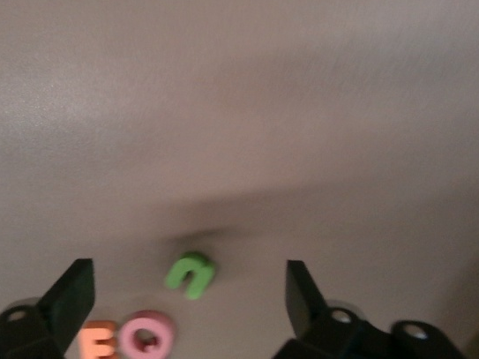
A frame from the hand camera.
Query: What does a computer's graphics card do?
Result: It processes and produces the images shown on the screen.
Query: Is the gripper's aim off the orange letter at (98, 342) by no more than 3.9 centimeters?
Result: Nope.
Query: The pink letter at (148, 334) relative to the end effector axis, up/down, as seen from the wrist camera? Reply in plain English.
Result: About 6.4 centimeters down.
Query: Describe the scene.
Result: A few colourful toy letters lie on a plain, greyish-beige surface. Black gripper fingers reach in from the lower left and lower right. The rest of the surface is empty, with soft shadows across it.
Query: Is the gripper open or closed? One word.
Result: Open
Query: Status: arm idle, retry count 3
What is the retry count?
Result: 3
